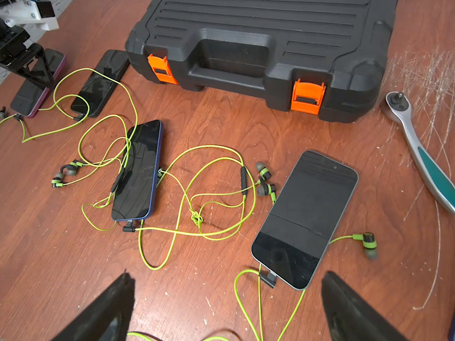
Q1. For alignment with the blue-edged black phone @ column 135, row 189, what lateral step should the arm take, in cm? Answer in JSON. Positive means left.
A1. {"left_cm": 13.2}

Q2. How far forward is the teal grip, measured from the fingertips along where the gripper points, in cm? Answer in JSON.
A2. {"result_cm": 13.2}

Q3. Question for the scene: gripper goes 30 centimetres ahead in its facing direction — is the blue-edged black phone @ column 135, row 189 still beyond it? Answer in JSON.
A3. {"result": false}

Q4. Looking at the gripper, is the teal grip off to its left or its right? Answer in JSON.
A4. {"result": "right"}

